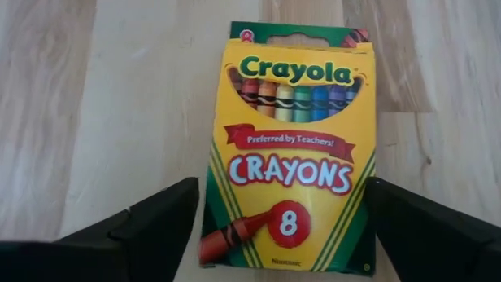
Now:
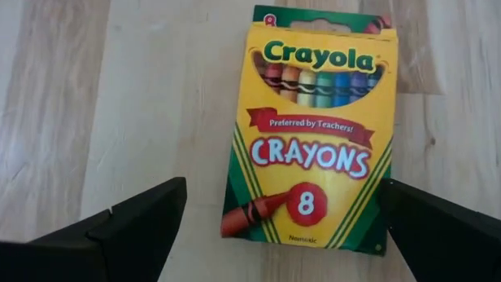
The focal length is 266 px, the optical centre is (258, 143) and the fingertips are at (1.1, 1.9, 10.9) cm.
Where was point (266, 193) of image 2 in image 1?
[246, 213]
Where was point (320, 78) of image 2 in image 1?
[297, 92]
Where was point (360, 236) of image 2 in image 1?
[347, 256]
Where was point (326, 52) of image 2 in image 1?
[303, 66]
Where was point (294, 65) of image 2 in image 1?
[271, 80]
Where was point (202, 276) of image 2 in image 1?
out of view
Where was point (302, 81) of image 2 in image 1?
[280, 95]
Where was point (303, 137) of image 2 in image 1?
[283, 153]
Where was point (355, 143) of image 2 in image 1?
[336, 157]
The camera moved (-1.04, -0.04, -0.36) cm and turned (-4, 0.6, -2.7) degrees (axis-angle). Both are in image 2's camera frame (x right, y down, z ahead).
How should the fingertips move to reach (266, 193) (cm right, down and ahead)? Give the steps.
In image 1: (246, 213)
Lens distortion: small
Corrected for the turn = (246, 213) rotated by (4, -0.6, 2.7) degrees = (241, 193)
Disparity in x = 241 − 266 = -25 px
Pixels from centre = 241 − 258 = -17 px
Depth = (focal length × move right − pixels from centre × move ahead) / disparity = (266 × (-1.04) − (-17) × (-0.36)) / (-25) = (-276.64 − 6.12) / (-25) = -282.76 / (-25) = 11.3 cm
Right of the camera = (x − centre x) × depth / focal length = (266 − 258) × 11.3 / 266 = 0.3 cm
Down from the camera = (y − centre y) × depth / focal length = (193 − 143) × 11.3 / 266 = 2.1 cm
Offset = (right, down, depth) − fingertips = (0.3, 2.1, 11.3) − (1.1, 1.9, 10.9) = (-0.8, 0.2, 0.4) cm
Would closing now pinch that exact spot? yes
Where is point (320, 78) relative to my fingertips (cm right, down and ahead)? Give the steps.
In image 1: (297, 92)
Lens distortion: small
Corrected for the turn = (297, 92) rotated by (4, -0.6, 2.7) degrees = (298, 74)
Disparity in x = 298 − 320 = -22 px
Pixels from centre = 298 − 258 = 40 px
Depth = (focal length × move right − pixels from centre × move ahead) / disparity = (266 × (-1.04) − 40 × (-0.36)) / (-22) = (-276.64 − (-14.4)) / (-22) = -262.24 / (-22) = 11.9 cm
Right of the camera = (x − centre x) × depth / focal length = (320 − 258) × 11.9 / 266 = 2.8 cm
Down from the camera = (y − centre y) × depth / focal length = (78 − 143) × 11.9 / 266 = -2.9 cm
Offset = (right, down, depth) − fingertips = (2.8, -2.9, 11.9) − (1.1, 1.9, 10.9) = (1.7, -4.8, 1.0) cm
Would closing now pinch that exact spot? no
